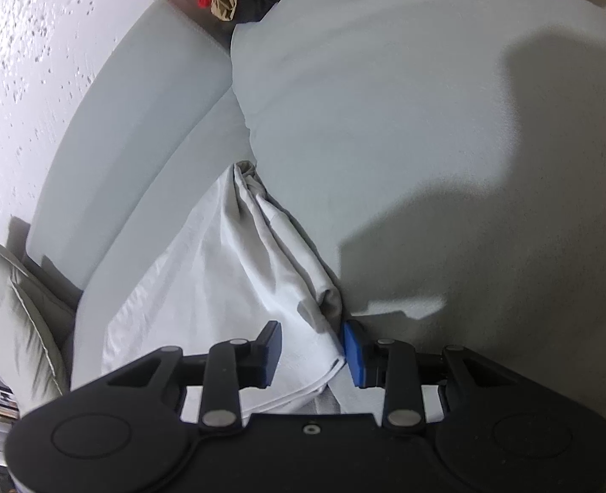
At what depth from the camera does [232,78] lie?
0.488m

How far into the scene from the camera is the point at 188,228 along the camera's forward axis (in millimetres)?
369

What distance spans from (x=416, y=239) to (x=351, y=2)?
0.201 metres

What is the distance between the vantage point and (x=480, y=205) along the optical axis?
0.108 meters

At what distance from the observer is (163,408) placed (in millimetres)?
56

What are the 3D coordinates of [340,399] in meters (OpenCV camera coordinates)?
(0.020, 0.083, 0.155)

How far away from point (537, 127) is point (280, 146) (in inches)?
7.26

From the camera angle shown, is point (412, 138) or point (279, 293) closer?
point (412, 138)

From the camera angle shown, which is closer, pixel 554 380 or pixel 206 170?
pixel 554 380

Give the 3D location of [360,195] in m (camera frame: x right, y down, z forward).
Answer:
(0.030, -0.026, 0.159)

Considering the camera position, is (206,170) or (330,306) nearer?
(330,306)

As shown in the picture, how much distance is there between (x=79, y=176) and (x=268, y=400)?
69.1 cm

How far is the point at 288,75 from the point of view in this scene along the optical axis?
246 mm

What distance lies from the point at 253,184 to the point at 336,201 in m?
0.114

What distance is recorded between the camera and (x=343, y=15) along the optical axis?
19.7 cm

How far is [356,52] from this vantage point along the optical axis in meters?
0.178

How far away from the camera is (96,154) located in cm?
55.6

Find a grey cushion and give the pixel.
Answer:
(23, 316)
